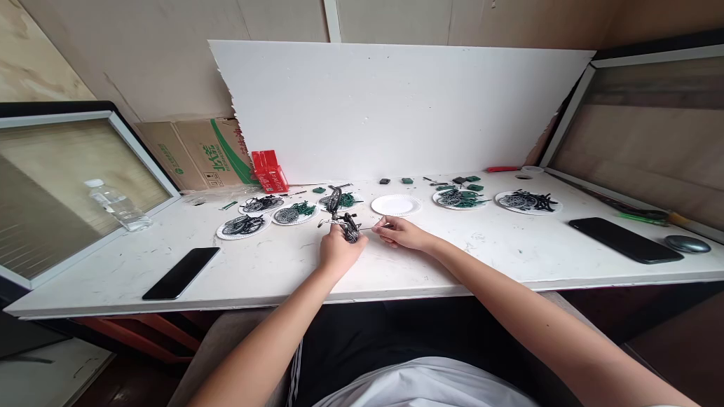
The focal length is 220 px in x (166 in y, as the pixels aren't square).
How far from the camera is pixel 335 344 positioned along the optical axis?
44.8 cm

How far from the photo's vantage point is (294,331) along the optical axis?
34.0 cm

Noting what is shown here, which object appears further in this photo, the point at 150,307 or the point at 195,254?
the point at 195,254

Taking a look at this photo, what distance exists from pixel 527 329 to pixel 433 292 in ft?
0.458

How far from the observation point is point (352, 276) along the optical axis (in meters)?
0.437

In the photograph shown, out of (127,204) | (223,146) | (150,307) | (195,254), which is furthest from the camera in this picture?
(223,146)

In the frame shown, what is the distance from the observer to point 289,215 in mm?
671

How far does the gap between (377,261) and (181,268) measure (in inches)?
17.92

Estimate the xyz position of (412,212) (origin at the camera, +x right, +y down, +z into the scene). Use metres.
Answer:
(0.144, 0.035, 0.640)

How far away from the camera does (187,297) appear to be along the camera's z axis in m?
0.429

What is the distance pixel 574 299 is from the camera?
0.776 meters

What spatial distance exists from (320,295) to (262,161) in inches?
25.38

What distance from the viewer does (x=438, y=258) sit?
0.424 metres

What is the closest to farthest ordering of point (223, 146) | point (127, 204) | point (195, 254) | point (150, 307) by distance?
point (150, 307)
point (195, 254)
point (127, 204)
point (223, 146)

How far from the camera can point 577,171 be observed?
2.628 feet

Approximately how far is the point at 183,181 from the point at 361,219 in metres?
0.831

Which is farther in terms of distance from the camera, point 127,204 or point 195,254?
point 127,204

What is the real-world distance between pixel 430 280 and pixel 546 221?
380 millimetres

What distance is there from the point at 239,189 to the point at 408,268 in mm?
705

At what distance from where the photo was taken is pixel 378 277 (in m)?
0.436

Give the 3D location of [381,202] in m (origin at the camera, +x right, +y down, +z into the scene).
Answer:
(0.061, -0.005, 0.701)

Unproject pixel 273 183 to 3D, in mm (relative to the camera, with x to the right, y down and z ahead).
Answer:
(-339, -99, 821)

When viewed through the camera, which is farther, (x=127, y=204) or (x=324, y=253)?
(x=127, y=204)
